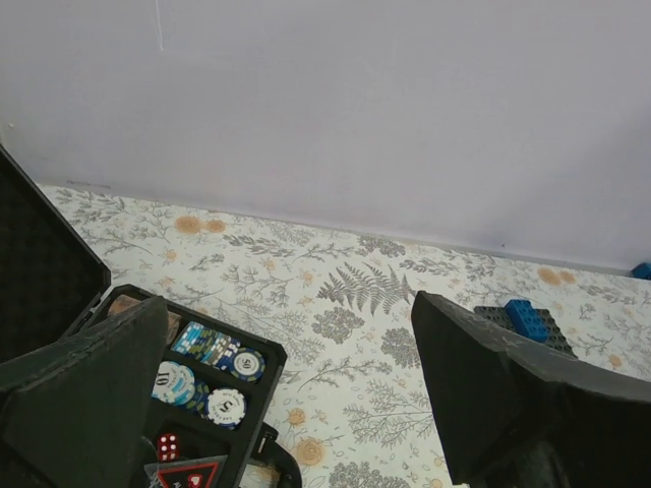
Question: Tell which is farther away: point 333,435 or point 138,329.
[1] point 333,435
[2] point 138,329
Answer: [1]

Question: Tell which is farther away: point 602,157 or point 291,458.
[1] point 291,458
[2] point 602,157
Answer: [2]

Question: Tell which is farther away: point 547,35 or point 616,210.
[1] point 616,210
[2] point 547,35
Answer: [1]

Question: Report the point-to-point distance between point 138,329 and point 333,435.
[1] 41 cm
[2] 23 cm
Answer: [1]

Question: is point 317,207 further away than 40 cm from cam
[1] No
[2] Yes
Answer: [2]

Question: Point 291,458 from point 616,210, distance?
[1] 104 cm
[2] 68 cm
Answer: [2]

